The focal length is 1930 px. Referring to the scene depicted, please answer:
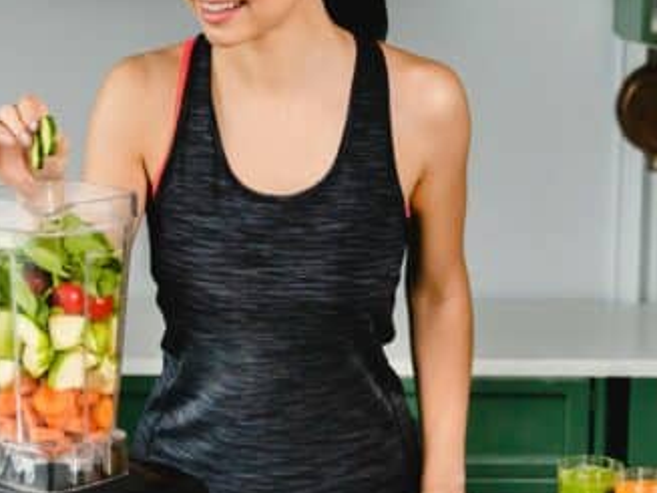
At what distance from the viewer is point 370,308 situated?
251 cm

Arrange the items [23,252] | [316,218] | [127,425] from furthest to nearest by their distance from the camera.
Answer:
[127,425] → [316,218] → [23,252]

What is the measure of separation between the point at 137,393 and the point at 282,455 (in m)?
1.11

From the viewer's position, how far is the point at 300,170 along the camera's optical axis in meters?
2.49

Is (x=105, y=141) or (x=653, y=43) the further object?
(x=653, y=43)

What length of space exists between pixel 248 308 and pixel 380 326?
0.19 meters

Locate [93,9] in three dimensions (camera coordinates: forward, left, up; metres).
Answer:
(4.01, 0.49, 0.50)

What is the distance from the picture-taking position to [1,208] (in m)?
1.89

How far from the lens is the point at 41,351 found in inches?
74.8

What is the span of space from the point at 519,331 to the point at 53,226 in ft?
6.76

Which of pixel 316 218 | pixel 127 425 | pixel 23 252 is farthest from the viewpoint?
pixel 127 425

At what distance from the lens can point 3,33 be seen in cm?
401

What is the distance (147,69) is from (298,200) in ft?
0.88

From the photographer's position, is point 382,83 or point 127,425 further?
point 127,425

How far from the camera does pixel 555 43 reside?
407 centimetres

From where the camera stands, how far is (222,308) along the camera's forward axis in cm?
247

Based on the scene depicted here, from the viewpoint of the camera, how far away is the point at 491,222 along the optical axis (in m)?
4.13

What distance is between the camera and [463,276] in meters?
2.61

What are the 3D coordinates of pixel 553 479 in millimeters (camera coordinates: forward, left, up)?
(3633, -419, -435)

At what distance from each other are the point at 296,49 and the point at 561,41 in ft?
5.49

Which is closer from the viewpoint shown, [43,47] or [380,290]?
[380,290]

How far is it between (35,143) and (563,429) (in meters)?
1.83

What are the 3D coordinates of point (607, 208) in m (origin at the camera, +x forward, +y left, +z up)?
(4.13, -0.59, 0.08)
